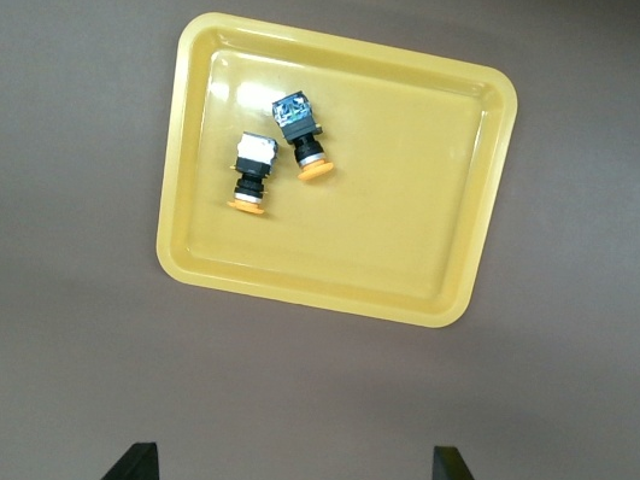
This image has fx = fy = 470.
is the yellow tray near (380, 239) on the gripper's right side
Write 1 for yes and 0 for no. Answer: 1
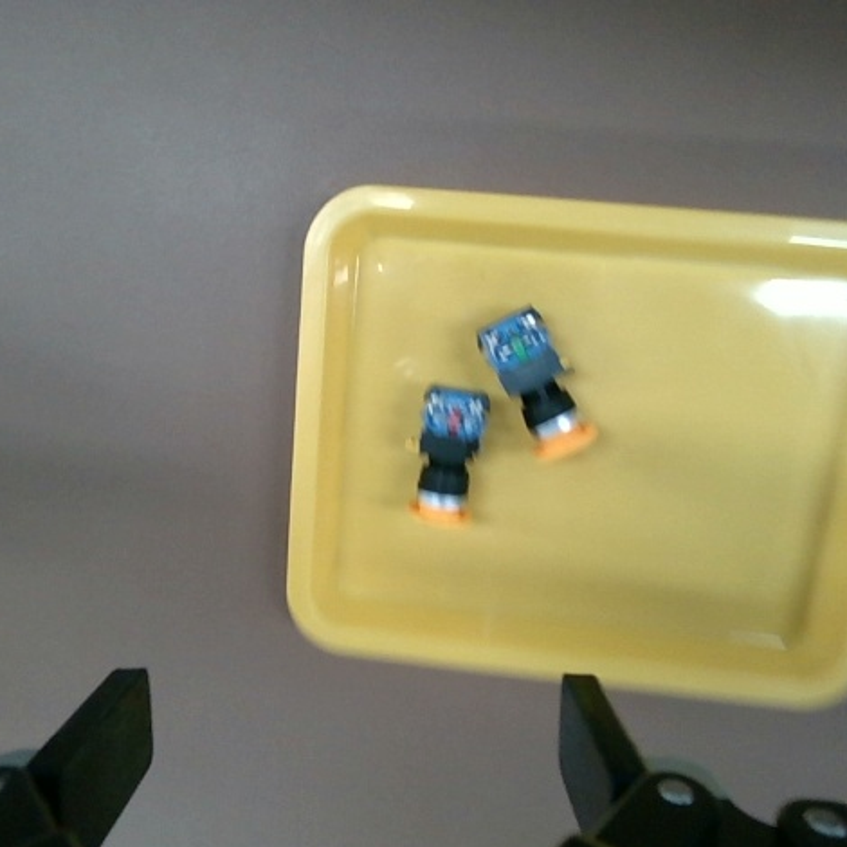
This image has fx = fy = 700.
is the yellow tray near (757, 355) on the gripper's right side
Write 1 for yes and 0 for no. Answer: 1
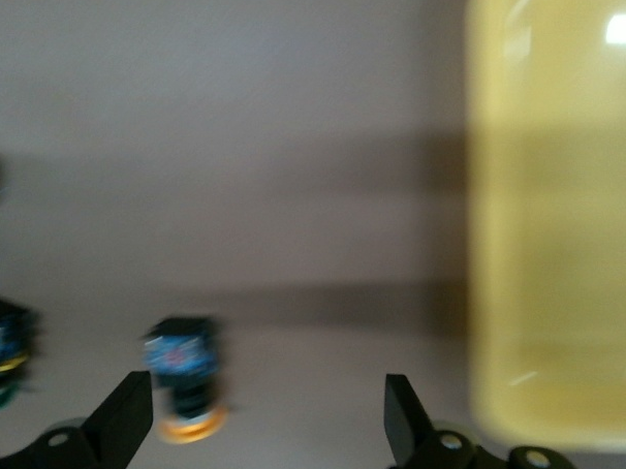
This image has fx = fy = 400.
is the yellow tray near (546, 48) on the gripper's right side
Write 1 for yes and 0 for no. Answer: 1
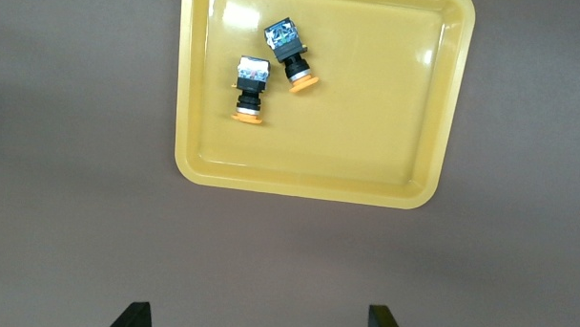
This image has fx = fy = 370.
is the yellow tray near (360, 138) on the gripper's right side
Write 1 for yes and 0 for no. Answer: 1
